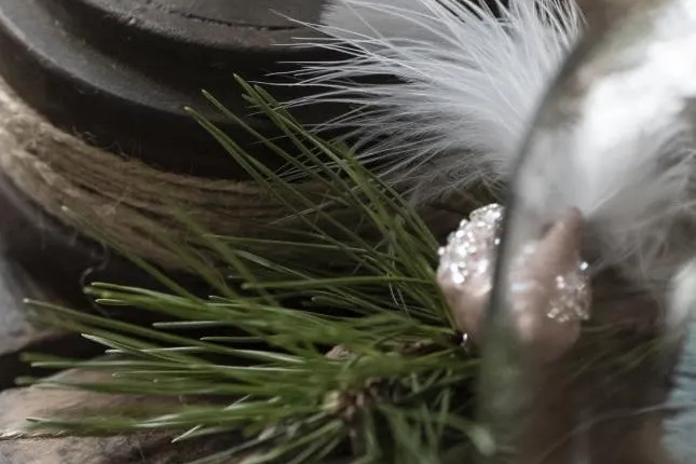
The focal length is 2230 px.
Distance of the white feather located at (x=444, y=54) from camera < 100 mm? no
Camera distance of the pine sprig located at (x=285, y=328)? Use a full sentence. In camera coordinates, the pine sprig located at (x=285, y=328) has a depth of 33.7 cm.
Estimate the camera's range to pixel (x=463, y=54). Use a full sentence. The estimated depth of pixel (x=463, y=54) from the camera is 35.3 cm.
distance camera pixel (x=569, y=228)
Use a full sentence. From where the picture was taken, pixel (x=569, y=228) is about 32.1 cm away.
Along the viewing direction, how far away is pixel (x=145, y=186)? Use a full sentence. Pixel (x=145, y=186) appears at a camera distance of 35.9 cm.
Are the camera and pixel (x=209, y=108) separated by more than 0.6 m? no
